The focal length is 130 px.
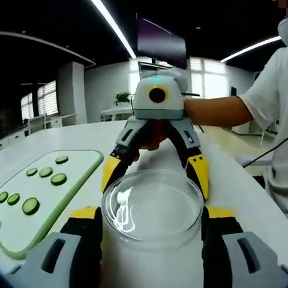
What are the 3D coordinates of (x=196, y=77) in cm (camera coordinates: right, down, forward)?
(190.6, -249.3, 393.5)

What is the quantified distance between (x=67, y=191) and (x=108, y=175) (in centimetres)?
7.1

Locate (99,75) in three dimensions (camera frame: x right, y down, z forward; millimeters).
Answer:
(-1752, -2653, 4239)

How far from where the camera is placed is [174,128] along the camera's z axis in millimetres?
184

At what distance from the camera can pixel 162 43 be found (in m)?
0.715

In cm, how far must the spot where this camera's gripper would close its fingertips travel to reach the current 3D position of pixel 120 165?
5.5

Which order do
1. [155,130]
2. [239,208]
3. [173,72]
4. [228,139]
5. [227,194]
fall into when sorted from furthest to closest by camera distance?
[228,139] > [155,130] > [173,72] > [227,194] > [239,208]

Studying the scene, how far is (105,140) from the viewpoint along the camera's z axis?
0.385 m

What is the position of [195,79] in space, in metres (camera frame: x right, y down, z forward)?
(1.882, -2.421, 3.961)

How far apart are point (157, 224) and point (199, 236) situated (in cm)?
4.3

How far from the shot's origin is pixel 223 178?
0.161 m

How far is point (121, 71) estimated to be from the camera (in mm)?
4133

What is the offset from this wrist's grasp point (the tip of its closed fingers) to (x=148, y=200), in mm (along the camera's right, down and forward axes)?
(1, 14, 16)

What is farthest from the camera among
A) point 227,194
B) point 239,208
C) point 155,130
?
point 155,130

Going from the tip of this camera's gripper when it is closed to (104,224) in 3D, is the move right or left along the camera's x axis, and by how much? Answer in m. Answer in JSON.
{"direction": "left", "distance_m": 0.046}

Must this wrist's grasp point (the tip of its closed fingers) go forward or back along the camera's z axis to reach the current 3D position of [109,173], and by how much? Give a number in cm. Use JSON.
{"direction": "forward", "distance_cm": 2.5}

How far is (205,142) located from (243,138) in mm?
3254

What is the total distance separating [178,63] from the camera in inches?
34.72

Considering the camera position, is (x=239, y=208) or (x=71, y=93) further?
(x=71, y=93)

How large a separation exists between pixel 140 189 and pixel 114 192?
0.034 meters

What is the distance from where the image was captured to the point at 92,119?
478.5 cm

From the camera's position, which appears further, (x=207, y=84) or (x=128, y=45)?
(x=207, y=84)

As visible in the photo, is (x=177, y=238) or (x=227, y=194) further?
(x=227, y=194)

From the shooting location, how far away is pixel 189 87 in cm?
412.0

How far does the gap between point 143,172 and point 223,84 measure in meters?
5.279

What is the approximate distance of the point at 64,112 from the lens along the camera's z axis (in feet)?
11.952

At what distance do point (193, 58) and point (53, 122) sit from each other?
4940 millimetres
